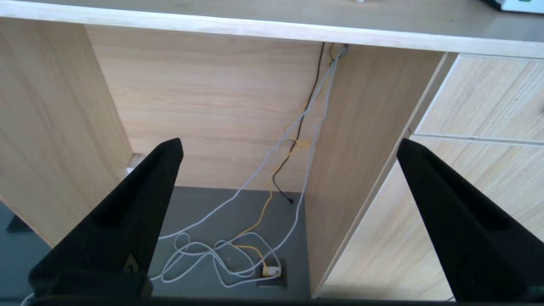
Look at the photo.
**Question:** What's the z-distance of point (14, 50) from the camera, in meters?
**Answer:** about 0.633 meters

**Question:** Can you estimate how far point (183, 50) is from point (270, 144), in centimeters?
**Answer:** about 46.2 centimeters

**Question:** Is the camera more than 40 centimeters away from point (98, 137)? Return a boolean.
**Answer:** true

